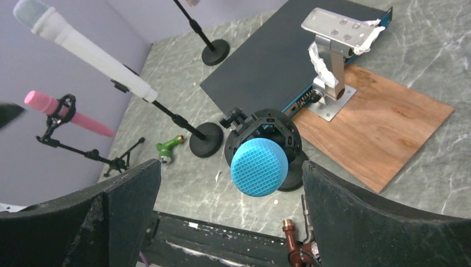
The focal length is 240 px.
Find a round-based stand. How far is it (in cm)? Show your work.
Location: (203, 147)
Opposite edges: (196, 156), (216, 124)
Apparent size = sqrt((216 - 196)**2 + (156 - 124)**2) = 38 px
True size ~ 10.7 cm
Depth = focal length * true size / apparent size = 240 * 10.7 / 38 = 67.6 cm
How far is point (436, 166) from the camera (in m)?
0.446
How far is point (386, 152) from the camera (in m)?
0.480
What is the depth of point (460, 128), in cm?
45.3
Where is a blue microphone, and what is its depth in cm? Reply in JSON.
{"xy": [265, 157], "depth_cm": 16.6}
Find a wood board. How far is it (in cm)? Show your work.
Location: (386, 122)
Opposite edges: (332, 159), (399, 84)
Apparent size = sqrt((399 - 332)**2 + (159 - 84)**2) = 101 px
True size ~ 22.1 cm
Depth = focal length * true size / apparent size = 240 * 22.1 / 101 = 52.5 cm
